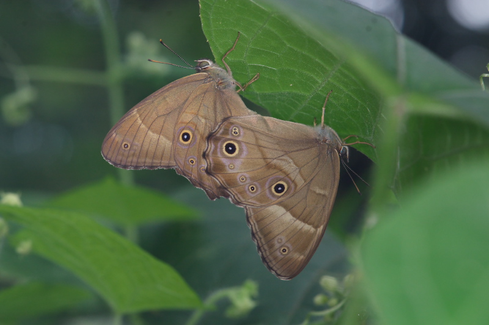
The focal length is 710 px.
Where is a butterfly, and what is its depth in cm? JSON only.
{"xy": [178, 125], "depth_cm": 14.8}
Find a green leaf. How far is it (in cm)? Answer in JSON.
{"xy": [123, 203], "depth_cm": 18.1}
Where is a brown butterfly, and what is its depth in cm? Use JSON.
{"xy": [279, 183], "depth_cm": 13.3}
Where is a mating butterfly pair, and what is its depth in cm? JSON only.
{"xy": [237, 159], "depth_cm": 13.0}
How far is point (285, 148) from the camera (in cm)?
13.4
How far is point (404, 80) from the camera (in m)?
0.088
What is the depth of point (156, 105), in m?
0.150
